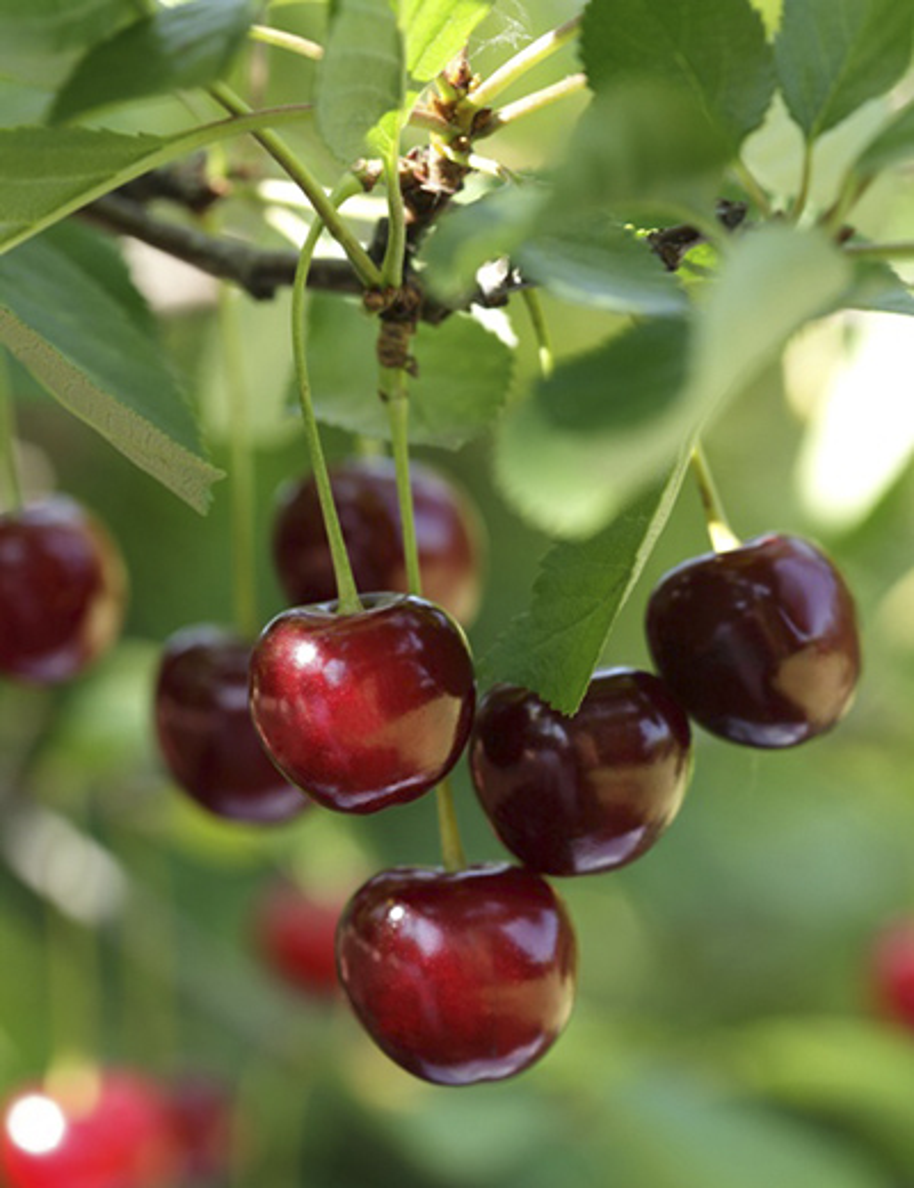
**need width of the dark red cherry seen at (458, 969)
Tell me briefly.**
20 millimeters or so.

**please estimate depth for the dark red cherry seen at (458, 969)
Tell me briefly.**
Looks like 230 millimeters.

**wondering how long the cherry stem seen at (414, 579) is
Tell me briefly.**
My estimate is 47 millimeters.

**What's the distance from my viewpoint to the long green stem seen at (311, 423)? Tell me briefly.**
I'd estimate 219 millimeters.

